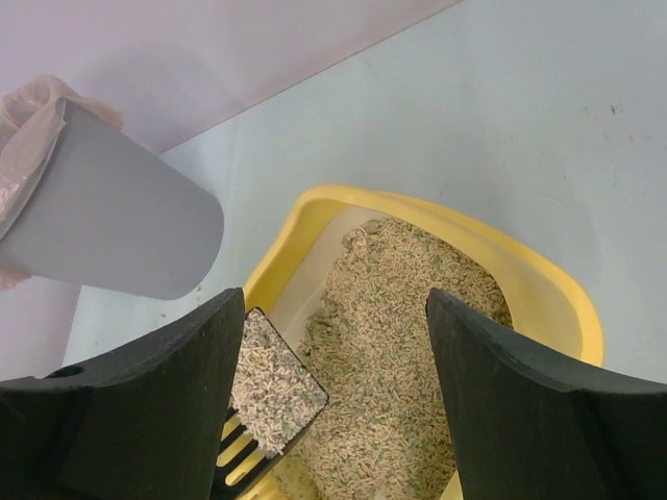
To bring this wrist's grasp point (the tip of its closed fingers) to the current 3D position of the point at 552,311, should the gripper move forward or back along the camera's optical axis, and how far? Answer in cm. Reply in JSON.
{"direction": "forward", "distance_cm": 10.9}

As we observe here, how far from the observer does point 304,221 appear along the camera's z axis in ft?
1.210

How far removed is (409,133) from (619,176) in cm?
23.4

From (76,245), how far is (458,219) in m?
0.430

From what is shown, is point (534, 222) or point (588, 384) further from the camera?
point (534, 222)

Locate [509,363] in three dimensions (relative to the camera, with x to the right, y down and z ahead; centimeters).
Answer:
(3.4, 2.2, 8.1)

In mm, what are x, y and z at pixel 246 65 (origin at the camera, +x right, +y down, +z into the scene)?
(-146, -299, 644)

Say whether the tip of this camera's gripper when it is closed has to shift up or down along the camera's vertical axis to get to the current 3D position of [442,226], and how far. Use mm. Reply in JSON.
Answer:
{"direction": "up", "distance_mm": 35}

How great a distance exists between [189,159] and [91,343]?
1.264 ft

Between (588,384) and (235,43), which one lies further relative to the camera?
(235,43)

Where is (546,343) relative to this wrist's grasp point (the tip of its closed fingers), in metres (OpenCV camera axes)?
(0.125, 0.037, 0.090)

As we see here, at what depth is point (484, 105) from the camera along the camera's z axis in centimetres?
46.3

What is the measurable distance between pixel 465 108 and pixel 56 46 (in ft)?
2.014

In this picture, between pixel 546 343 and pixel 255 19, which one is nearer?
pixel 546 343

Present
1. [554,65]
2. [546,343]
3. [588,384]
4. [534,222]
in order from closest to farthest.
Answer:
[588,384] → [546,343] → [534,222] → [554,65]

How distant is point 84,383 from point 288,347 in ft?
0.771

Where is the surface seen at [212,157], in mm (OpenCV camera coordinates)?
(-227, -171, 731)

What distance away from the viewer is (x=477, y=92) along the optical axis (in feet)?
1.552

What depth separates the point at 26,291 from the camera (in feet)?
2.602

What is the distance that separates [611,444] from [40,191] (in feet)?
1.703

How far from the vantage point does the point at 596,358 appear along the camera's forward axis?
0.266 metres

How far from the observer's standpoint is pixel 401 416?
0.370 m

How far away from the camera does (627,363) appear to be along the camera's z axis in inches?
12.39

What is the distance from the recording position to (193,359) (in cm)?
9.7

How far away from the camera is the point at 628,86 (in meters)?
0.383

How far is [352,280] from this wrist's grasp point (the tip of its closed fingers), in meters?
0.290

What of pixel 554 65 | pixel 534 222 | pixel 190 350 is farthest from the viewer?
pixel 554 65
